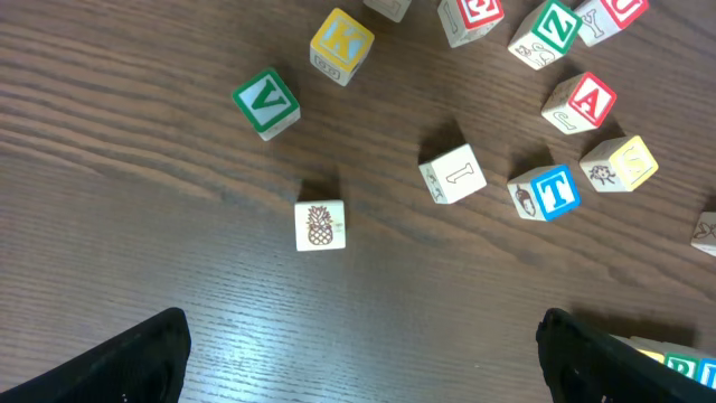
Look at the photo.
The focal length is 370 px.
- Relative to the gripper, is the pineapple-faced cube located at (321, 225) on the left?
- Yes.
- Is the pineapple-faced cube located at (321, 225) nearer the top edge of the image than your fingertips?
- Yes.
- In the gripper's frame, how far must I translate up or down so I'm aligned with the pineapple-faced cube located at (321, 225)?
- 1.5 in down.
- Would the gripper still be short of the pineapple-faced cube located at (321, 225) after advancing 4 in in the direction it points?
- Yes.
